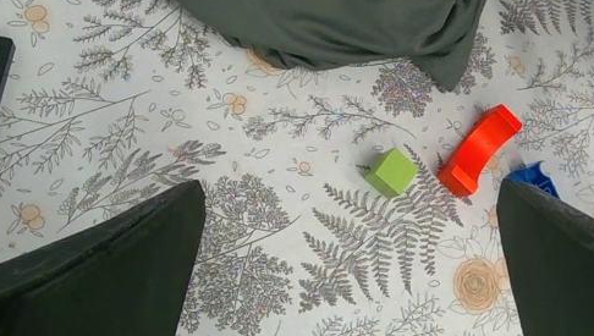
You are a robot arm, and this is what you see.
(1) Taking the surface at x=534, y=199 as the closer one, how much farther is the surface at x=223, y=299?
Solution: 24.1 cm
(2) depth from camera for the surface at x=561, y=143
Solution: 43.2 cm
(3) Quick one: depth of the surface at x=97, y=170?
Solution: 35.3 cm
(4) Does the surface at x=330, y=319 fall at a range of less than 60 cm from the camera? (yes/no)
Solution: Yes
